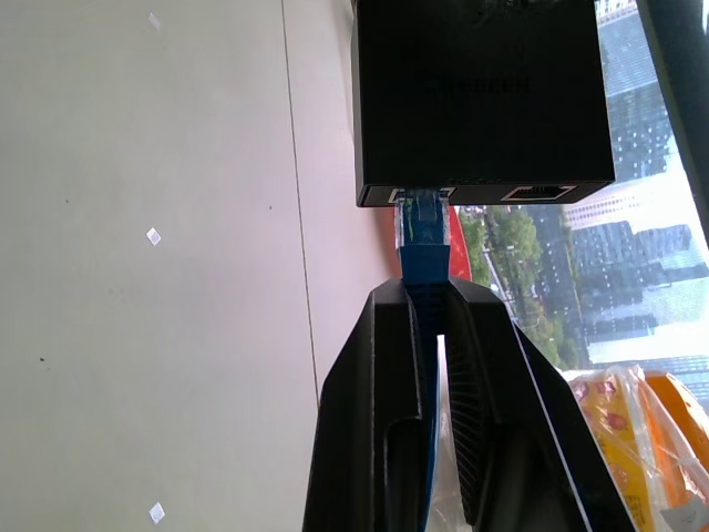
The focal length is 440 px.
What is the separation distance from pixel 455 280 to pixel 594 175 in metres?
0.035

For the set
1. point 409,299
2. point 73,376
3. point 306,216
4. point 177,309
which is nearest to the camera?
point 409,299

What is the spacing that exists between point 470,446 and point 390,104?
0.213 feet

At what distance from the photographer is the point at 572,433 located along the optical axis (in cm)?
6.2

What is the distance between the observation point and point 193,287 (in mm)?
208

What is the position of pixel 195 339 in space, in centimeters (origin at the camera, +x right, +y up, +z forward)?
(-7.1, -3.4, 20.1)

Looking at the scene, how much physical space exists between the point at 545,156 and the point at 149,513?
0.572ft

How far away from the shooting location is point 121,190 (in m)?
0.184

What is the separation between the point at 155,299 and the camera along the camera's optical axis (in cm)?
18.7

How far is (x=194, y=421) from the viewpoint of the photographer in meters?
0.187

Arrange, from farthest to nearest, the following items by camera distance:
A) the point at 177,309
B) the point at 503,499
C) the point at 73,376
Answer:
the point at 177,309 > the point at 73,376 > the point at 503,499

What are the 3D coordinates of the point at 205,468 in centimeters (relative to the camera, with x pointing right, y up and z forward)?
(-6.1, -8.7, 18.6)

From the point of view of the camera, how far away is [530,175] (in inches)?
3.45

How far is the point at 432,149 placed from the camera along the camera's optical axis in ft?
0.286

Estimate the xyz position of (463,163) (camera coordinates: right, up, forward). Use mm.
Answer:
(23, 20, 87)

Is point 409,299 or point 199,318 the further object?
point 199,318

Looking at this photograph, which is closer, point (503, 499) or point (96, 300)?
point (503, 499)

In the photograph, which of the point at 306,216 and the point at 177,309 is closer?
the point at 177,309

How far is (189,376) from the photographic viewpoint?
0.629 feet

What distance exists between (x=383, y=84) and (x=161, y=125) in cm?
16.5

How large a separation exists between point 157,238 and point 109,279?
0.033 metres

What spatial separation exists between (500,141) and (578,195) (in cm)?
2.5

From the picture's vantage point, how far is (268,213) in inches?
11.39
